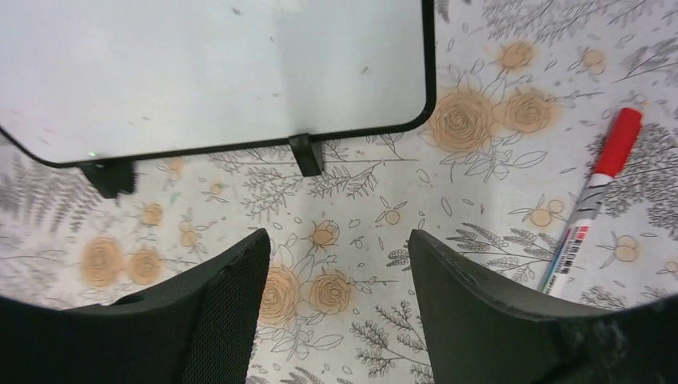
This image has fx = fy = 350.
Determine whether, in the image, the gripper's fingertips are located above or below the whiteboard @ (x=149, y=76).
below
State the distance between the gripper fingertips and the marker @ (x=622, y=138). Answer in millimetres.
175 mm
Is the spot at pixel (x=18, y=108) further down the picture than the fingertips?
no
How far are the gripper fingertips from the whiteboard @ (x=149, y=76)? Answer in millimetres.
146 mm
